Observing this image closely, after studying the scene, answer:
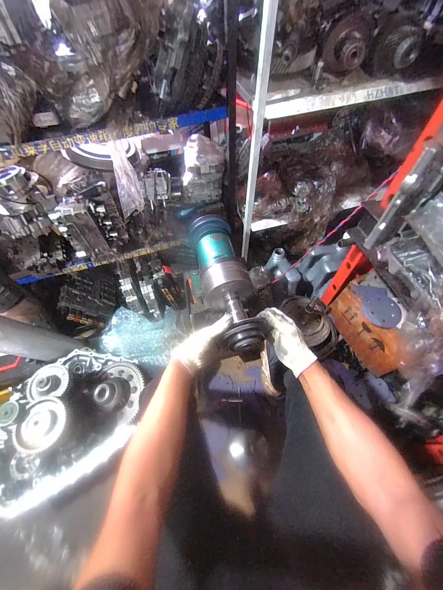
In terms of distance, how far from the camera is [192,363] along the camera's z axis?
501 millimetres

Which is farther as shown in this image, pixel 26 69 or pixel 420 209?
pixel 26 69

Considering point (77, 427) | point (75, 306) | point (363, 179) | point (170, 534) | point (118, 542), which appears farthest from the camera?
point (75, 306)

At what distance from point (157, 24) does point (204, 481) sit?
0.952m

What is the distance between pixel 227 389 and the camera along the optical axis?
100.2cm

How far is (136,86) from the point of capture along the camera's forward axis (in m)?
0.566

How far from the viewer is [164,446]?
15.77 inches

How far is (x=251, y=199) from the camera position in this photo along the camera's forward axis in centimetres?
81.0

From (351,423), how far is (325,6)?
922 millimetres

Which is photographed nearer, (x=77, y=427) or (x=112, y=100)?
(x=112, y=100)

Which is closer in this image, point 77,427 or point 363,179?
point 77,427

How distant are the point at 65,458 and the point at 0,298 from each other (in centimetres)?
58.6

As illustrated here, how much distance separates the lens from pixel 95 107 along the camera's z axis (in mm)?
535

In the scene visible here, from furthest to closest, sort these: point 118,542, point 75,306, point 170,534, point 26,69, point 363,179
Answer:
point 75,306, point 363,179, point 26,69, point 170,534, point 118,542

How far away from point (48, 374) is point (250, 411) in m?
0.708

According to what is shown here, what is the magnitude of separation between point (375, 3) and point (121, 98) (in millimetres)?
648

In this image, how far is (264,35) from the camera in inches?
19.53

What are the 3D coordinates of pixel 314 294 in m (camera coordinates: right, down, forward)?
(0.402, -0.002, 1.054)

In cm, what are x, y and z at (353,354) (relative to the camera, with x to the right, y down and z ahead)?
(49.6, 22.4, 92.3)

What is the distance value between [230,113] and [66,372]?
2.852ft

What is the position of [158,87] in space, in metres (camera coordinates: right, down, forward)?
(-0.133, -0.437, 0.514)

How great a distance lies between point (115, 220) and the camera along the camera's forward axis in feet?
2.666

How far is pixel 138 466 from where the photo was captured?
369 mm
